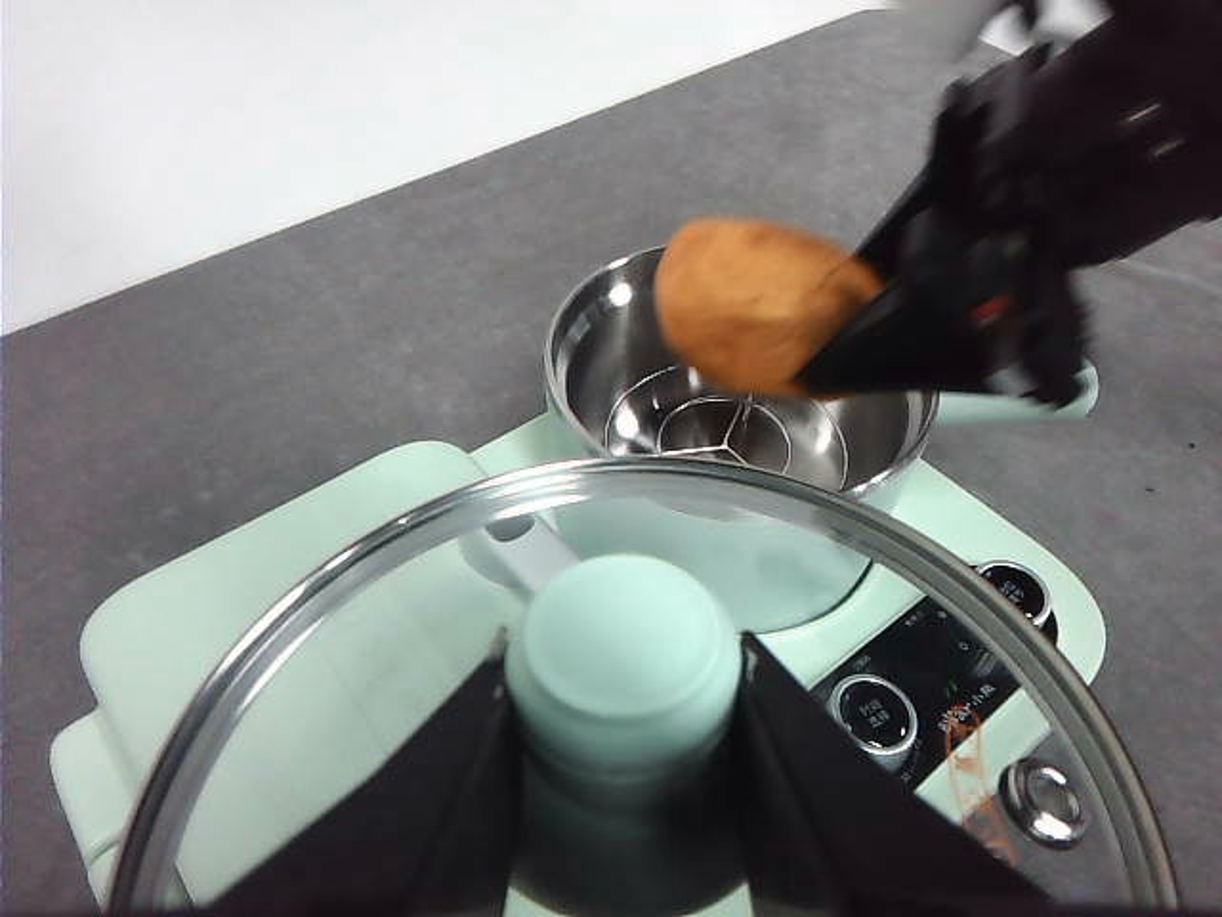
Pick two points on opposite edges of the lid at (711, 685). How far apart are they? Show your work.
True size ≈ 14.7 cm
Edges: (205, 685), (1083, 685)
Size in the image = 1083 - 205 = 878 px
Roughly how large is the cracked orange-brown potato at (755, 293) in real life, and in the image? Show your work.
True size ≈ 6.5 cm
Edges: (701, 372), (800, 229)
Size in the image = √((800 - 701)² + (372 - 229)²) = 174 px
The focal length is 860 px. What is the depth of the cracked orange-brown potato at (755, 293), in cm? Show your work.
Distance = focal length · true size / size in the image = 860 · 6.5 / 174 = 32.1 cm
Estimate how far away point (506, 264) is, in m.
0.615
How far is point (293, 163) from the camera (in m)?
0.621
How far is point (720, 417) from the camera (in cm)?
41.7
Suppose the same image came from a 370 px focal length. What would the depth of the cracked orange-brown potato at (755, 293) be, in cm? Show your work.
Distance = focal length · true size / size in the image = 370 · 6.5 / 174 = 13.8 cm
